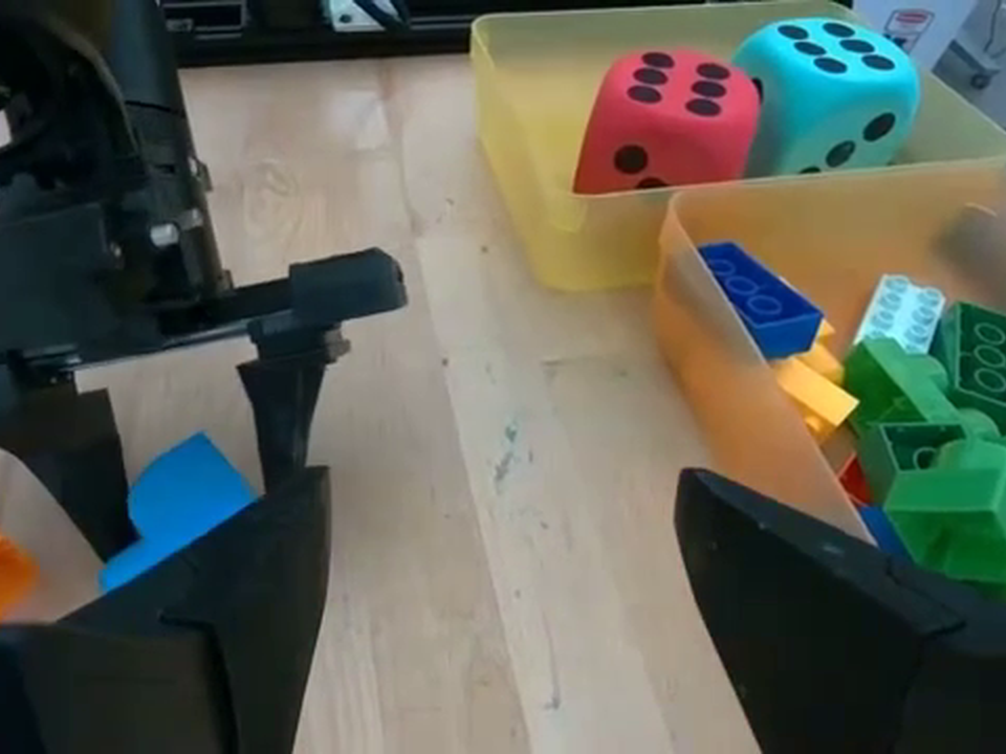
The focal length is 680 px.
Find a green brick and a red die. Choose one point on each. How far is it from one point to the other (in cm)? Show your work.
Green brick: at (979, 346), depth ~ 31.0 cm
Red die: at (673, 124), depth ~ 32.0 cm
Difference across the image ~ 17.4 cm
Depth difference = 32.0 - 31.0 = 1.0 cm
Straight-line distance = sqrt(difference across the image**2 + depth difference**2) = sqrt(17.4**2 + 1.0**2) = 17.4 cm
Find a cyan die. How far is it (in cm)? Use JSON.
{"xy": [835, 74], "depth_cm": 34.6}
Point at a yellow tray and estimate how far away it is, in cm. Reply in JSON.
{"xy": [541, 53], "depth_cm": 42.7}
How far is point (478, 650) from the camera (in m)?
0.243
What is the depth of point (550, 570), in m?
0.262
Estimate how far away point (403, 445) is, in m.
0.295
